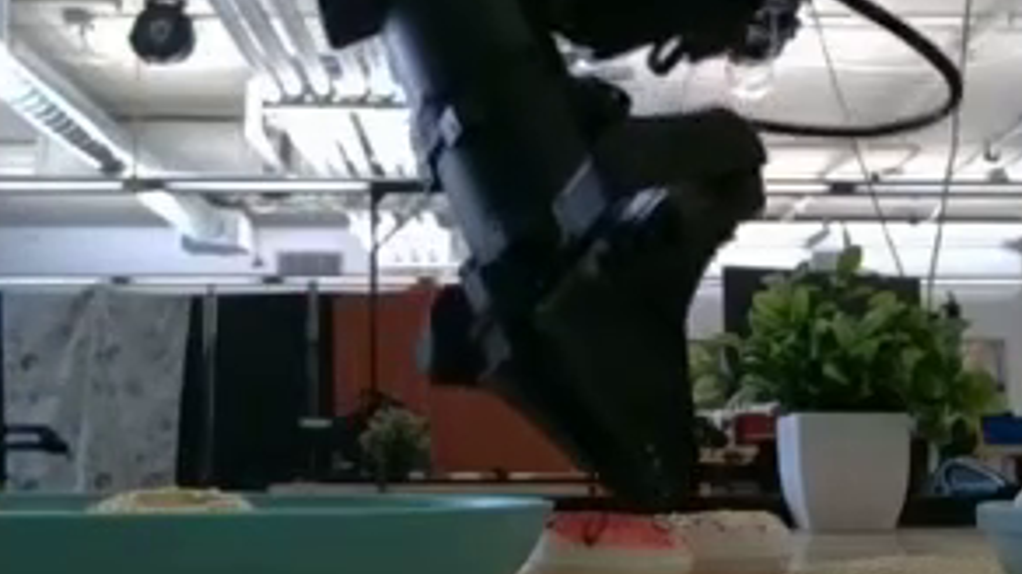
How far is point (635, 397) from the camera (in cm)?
36.2
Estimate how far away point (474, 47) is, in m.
0.386
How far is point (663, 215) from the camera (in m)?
0.361
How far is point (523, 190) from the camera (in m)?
0.376
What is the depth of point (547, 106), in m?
0.384
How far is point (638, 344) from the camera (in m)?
0.368
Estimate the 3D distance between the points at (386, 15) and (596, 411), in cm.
15.8
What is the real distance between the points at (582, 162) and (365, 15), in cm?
15.0
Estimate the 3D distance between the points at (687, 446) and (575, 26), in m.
0.158
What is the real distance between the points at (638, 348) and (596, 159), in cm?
8.2
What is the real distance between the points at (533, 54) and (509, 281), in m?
0.080
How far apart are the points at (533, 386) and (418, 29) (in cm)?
13.0
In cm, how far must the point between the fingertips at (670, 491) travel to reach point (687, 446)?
2.2
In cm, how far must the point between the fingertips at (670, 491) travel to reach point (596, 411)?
4.0
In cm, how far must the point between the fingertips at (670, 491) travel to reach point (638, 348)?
5.2
